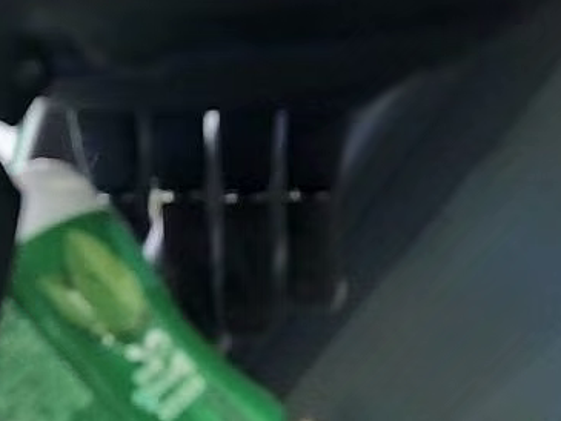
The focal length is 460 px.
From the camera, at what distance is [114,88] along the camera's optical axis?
6.7 cm

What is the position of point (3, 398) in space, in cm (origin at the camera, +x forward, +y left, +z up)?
(8.1, 5.1, -3.5)

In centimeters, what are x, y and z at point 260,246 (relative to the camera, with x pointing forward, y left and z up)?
(10.7, 0.5, -0.8)

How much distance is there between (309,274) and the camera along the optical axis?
110 mm

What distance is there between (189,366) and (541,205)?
0.438 metres

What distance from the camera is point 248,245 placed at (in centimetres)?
10.7

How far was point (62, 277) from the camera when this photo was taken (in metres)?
0.082

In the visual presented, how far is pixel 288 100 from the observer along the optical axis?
7.5cm

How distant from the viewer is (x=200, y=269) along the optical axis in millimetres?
104

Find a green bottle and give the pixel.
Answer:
[126,412]

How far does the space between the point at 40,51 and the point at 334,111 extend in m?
0.051

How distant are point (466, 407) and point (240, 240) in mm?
477

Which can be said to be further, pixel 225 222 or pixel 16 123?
pixel 225 222

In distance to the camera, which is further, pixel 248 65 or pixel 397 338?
pixel 397 338

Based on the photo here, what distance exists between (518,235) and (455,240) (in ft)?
0.179

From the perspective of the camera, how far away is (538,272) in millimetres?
450

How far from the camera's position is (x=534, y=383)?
0.457 meters

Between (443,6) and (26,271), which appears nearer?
(443,6)
